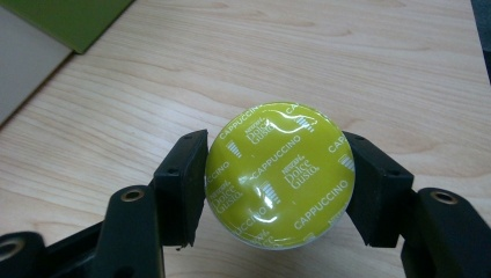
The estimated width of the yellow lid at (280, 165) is 1.9 inches.
